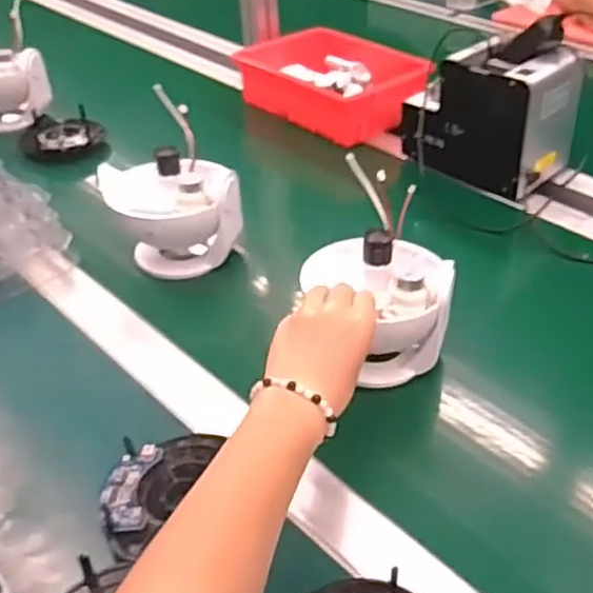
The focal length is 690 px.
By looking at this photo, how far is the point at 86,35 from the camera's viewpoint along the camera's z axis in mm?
1058

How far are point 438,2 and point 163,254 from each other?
1.00 m

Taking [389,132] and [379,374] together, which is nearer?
[379,374]

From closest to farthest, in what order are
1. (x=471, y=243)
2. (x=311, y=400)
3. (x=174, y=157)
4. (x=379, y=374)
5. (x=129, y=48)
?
(x=311, y=400)
(x=379, y=374)
(x=174, y=157)
(x=471, y=243)
(x=129, y=48)

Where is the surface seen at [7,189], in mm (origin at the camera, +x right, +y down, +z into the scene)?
(-277, -106, 712)

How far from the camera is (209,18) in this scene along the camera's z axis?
2.08 metres

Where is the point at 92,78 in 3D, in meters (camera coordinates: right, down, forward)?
(-0.304, -0.330, 1.075)

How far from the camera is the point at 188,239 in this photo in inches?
26.02

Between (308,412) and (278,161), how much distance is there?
0.72 m

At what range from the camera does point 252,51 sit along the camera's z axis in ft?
3.47

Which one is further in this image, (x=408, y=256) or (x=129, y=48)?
(x=129, y=48)

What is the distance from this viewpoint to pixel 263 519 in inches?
13.75

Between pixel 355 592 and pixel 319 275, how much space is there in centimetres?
23.3

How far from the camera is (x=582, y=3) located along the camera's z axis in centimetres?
123.6

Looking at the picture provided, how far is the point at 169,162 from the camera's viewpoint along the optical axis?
26.58 inches

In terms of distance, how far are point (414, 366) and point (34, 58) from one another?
2.340 feet

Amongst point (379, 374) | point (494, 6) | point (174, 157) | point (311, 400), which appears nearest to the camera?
point (311, 400)

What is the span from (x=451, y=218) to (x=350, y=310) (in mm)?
499

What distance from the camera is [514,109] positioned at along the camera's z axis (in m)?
0.71

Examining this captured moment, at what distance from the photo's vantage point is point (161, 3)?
6.755 ft

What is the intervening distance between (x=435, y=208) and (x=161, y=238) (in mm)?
417

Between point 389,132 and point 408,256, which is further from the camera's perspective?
point 389,132

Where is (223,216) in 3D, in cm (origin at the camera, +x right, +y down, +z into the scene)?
(-6.8, -7.8, 67.6)
